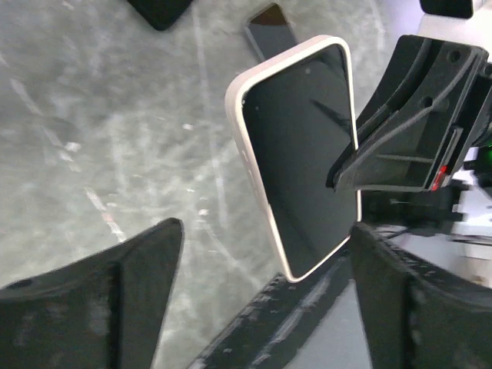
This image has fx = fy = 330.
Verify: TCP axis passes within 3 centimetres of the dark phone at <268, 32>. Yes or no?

No

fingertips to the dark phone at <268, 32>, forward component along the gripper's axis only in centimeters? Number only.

34.4

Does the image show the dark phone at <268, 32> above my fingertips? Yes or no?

Yes

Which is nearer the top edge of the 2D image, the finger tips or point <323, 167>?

Point <323, 167>

